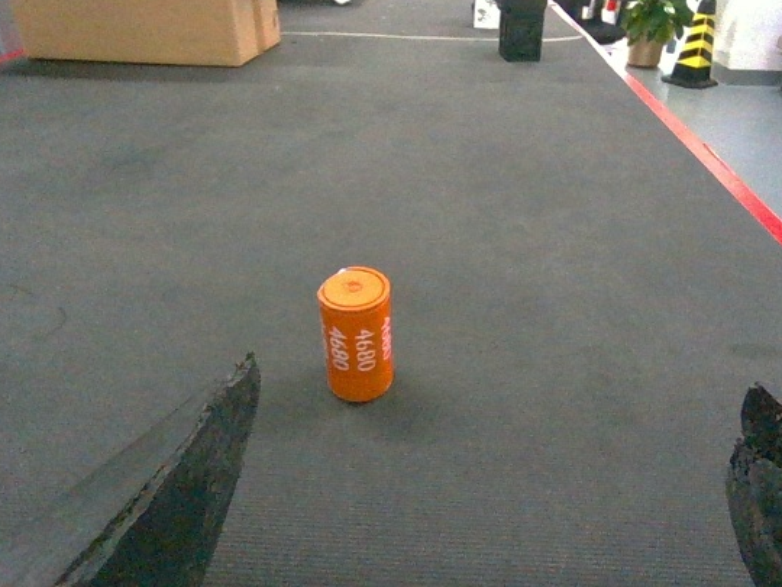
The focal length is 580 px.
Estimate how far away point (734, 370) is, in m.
0.42
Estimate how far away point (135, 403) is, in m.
0.38
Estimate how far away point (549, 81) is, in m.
1.10
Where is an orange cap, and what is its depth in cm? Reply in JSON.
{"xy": [356, 334], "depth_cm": 35.3}
